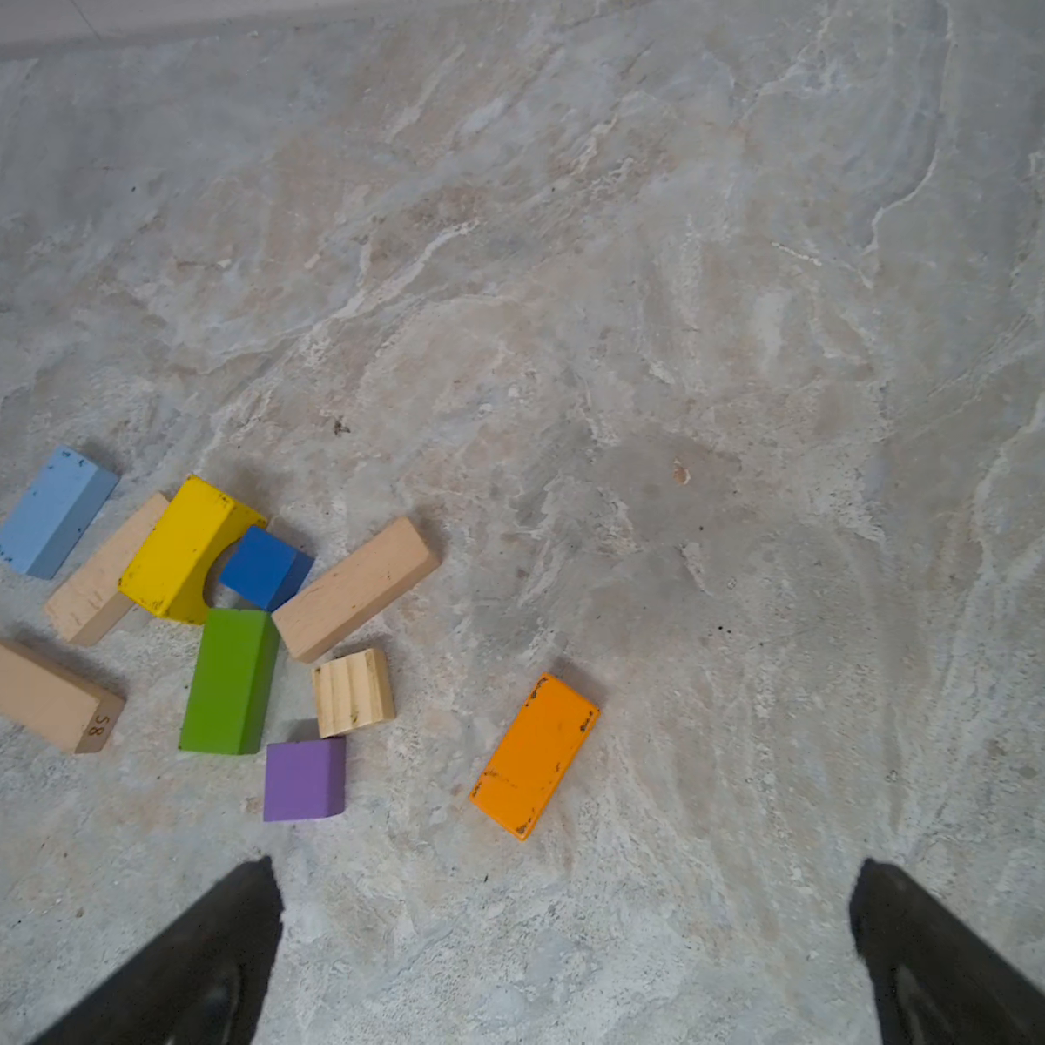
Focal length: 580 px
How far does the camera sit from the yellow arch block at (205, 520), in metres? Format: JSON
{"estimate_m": 0.269}
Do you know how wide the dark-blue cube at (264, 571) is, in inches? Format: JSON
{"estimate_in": 1.4}
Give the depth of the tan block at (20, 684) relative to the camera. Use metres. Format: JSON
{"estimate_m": 0.276}
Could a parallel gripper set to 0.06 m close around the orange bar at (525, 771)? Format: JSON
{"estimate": true}
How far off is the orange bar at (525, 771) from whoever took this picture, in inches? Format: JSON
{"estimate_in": 9.5}
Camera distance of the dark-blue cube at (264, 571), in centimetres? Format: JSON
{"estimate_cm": 27.4}
